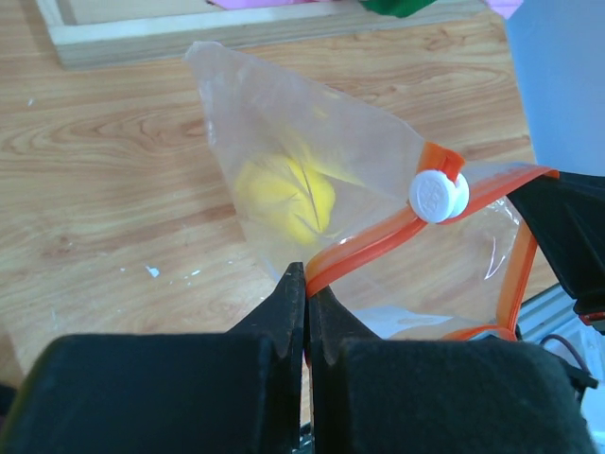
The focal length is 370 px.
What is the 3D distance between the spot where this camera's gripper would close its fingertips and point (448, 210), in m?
0.063

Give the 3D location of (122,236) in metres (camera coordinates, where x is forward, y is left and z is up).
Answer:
(0.364, 0.184, -0.007)

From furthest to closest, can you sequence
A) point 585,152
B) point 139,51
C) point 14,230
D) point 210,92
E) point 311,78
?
point 585,152 > point 311,78 > point 210,92 > point 139,51 > point 14,230

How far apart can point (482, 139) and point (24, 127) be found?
586mm

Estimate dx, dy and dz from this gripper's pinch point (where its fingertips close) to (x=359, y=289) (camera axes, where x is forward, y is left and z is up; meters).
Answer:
(0.322, -0.066, -0.057)

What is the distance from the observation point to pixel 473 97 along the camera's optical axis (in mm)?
569

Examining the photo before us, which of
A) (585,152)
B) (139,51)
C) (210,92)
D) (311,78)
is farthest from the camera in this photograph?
(585,152)

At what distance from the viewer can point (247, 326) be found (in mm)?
85

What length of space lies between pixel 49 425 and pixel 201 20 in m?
0.397

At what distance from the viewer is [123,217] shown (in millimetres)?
365

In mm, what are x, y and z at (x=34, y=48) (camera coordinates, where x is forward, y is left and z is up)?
(339, 255, 169)

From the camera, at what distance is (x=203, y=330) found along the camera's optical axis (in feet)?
1.285

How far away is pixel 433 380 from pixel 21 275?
0.402 m

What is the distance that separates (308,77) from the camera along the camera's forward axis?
454mm

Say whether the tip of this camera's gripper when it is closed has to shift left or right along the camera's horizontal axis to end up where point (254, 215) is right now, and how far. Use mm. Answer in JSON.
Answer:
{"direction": "left", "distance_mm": 58}

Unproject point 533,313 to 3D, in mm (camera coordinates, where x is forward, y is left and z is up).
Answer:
(602, -371, -137)

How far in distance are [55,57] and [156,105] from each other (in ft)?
0.314

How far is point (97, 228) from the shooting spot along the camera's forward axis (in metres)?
0.355

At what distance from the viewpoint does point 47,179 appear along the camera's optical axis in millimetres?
340

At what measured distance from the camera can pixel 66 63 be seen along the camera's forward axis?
33.5 centimetres

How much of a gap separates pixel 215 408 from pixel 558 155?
75.9 centimetres

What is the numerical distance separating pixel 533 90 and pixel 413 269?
1.322 feet

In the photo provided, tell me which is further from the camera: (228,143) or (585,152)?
(585,152)

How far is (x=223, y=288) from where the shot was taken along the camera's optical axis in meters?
0.402

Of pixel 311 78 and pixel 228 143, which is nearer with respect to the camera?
pixel 228 143

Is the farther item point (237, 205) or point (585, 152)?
point (585, 152)

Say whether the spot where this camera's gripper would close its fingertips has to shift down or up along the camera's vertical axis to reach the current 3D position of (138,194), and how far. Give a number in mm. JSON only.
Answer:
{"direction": "up", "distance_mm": 55}
